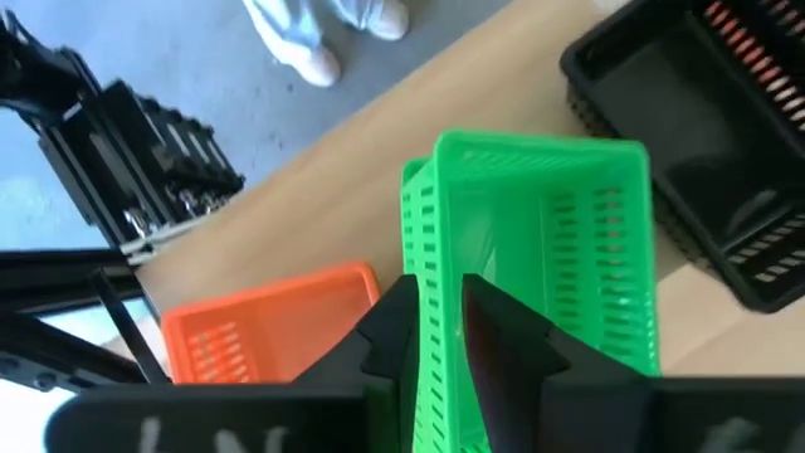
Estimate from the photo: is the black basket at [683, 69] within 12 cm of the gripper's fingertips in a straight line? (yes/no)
No.

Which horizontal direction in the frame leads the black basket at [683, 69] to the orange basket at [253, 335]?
left

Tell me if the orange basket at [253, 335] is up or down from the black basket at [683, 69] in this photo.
down

